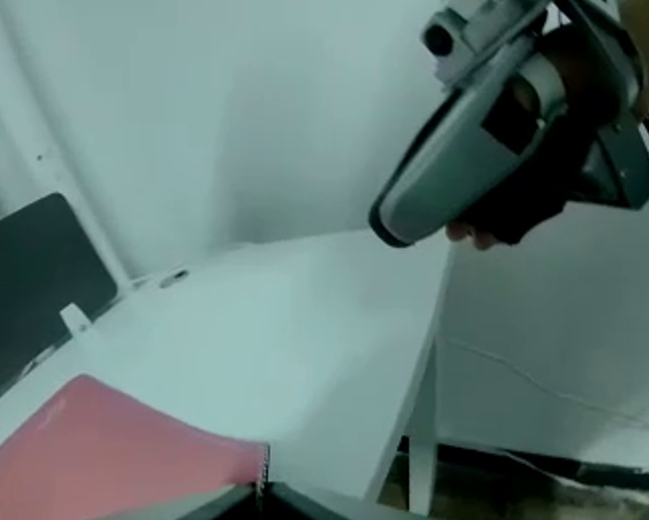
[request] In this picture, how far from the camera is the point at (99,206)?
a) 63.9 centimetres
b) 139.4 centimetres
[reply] a
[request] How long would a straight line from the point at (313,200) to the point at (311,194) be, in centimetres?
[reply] 1.2 centimetres.
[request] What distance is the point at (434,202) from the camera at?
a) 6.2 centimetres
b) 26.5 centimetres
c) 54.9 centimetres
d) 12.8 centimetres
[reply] d
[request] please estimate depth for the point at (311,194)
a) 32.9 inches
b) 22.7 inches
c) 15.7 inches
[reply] b
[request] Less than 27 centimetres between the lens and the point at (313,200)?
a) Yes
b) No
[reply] b
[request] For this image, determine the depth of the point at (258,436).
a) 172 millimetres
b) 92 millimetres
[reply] a
